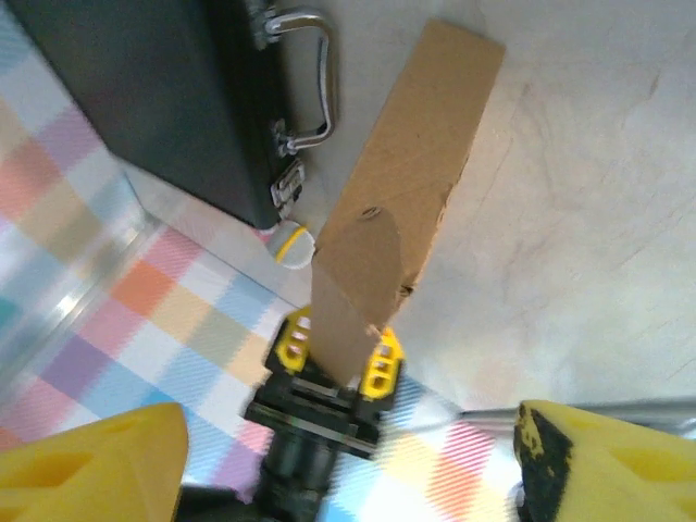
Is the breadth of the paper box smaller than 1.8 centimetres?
Nope.
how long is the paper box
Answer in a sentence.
The physical length of the paper box comes to roughly 21.9 centimetres.
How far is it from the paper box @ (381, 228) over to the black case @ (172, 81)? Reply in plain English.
Straight-line distance, the paper box @ (381, 228) to the black case @ (172, 81): 18.3 centimetres.
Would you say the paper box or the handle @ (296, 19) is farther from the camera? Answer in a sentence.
Between the handle @ (296, 19) and the paper box, the one that lies farther from the camera is the handle.
